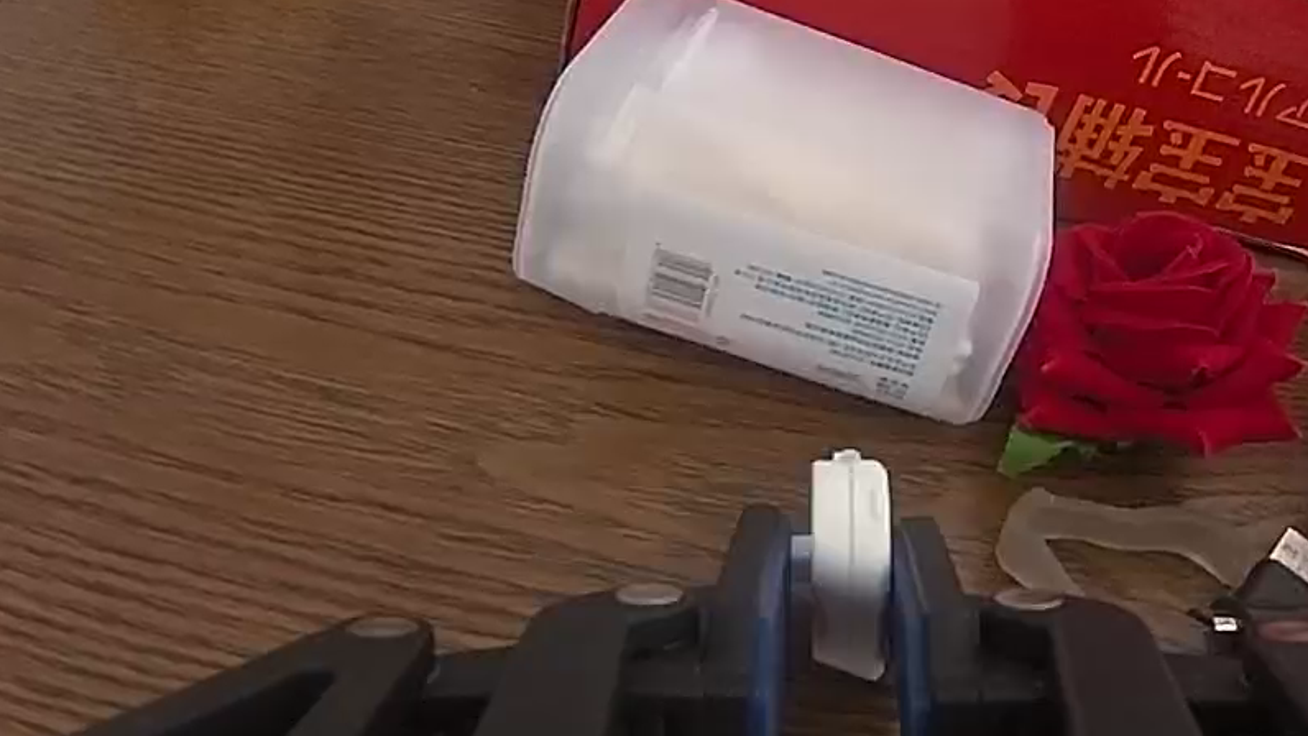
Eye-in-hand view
Q1. If the arm carries something sideways from the small white cap located at (848, 544) to the red rose located at (1159, 331), which direction does it move across the picture, right or left?
A1. right

Q2. Would pulling the red rose located at (1159, 331) toward the small white cap located at (848, 544) mean dragging it to the left in the image?
A2. yes

